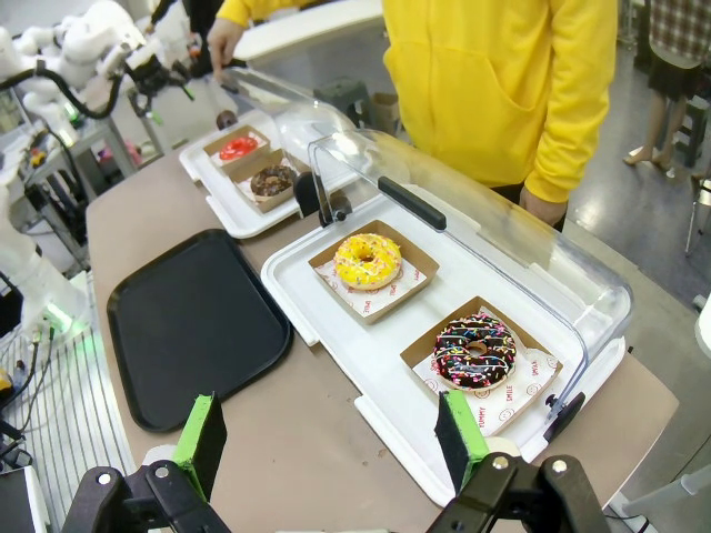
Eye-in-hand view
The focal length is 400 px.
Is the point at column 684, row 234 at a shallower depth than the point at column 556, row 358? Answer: nope
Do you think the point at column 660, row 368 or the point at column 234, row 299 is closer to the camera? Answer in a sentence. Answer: The point at column 234, row 299 is closest.
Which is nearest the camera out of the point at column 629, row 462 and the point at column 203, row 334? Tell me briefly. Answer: The point at column 629, row 462, I think.
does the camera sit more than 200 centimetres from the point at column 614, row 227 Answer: nope
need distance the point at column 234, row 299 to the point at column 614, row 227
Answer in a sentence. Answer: The distance is about 167.4 centimetres.
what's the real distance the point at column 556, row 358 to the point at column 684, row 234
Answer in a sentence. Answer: It comes to 160.6 centimetres.
